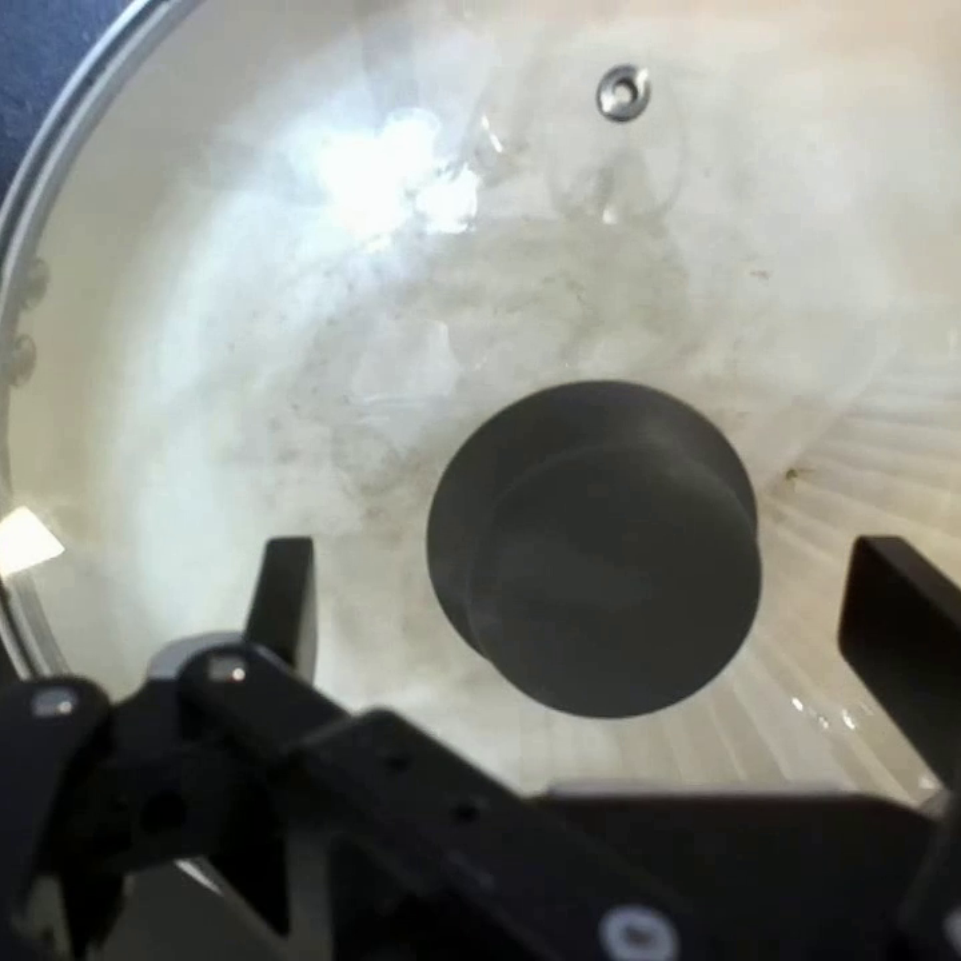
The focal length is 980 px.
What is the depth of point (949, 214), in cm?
22.6
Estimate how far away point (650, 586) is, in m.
0.18
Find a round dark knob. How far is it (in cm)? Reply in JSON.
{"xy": [593, 558], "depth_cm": 18.1}
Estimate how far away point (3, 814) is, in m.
0.09
